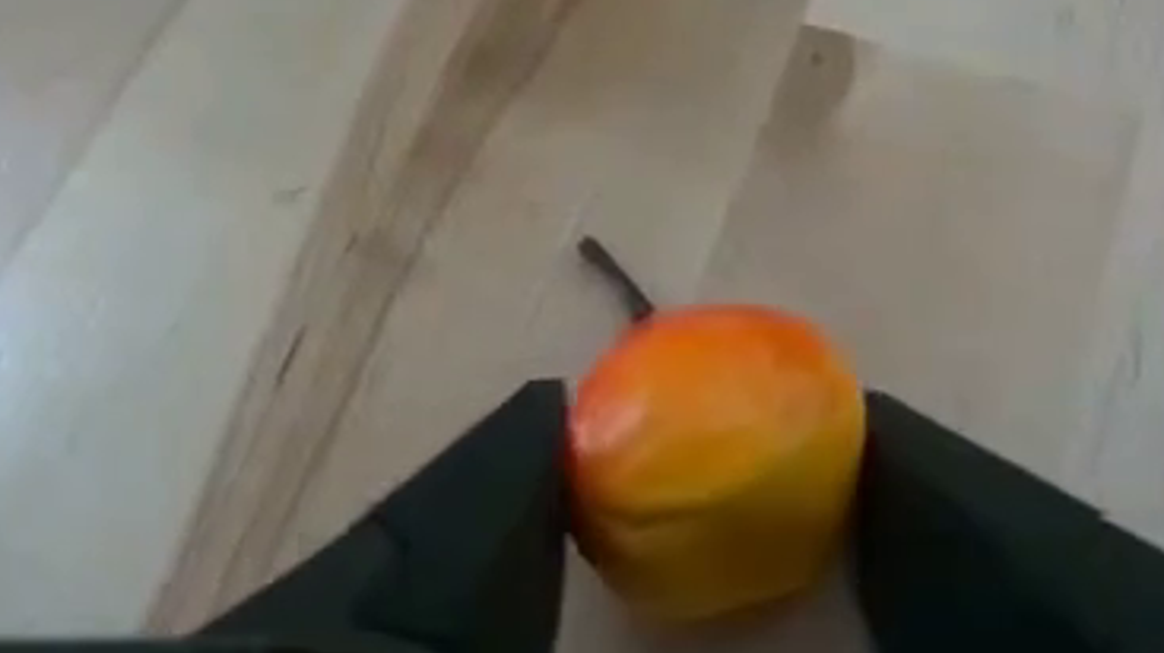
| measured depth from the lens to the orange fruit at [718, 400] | 9 cm. |
